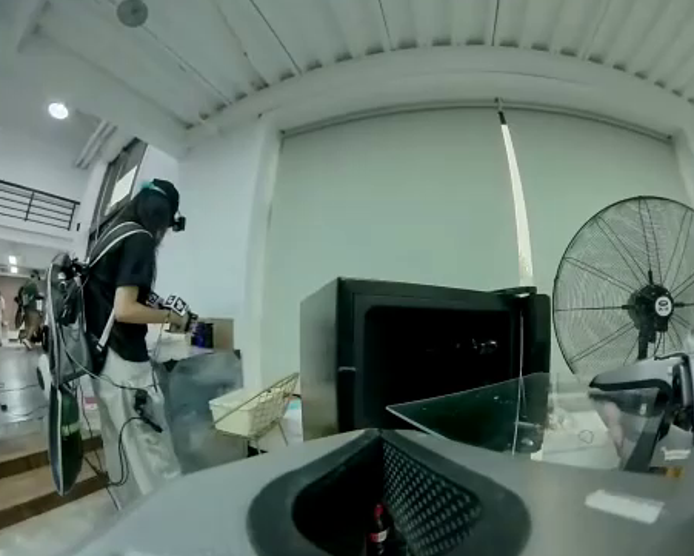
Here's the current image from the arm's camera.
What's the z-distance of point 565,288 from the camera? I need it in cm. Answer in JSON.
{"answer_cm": 62.9}
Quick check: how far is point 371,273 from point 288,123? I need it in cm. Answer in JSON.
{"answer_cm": 146.7}
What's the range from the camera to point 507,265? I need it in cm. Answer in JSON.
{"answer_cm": 119.0}
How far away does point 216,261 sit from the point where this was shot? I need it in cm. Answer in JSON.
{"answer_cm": 161.4}
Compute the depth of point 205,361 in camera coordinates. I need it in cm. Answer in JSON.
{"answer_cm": 112.4}
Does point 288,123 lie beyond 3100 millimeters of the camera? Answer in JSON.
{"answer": false}
